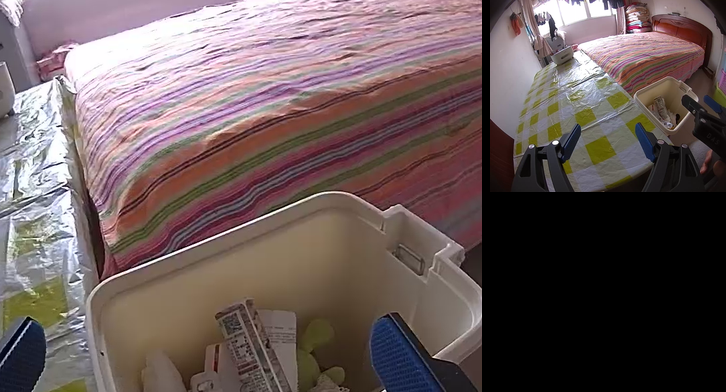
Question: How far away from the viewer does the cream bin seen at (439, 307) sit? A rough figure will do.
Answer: 23 centimetres

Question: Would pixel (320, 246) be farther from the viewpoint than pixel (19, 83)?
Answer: no

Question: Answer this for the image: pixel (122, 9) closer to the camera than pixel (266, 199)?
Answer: no

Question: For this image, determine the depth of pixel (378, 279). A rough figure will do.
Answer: 29 centimetres

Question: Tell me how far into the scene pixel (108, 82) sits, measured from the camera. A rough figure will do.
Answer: 81 centimetres

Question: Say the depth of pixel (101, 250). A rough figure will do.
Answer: 41 centimetres

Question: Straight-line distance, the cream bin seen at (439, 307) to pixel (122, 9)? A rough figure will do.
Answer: 280 centimetres

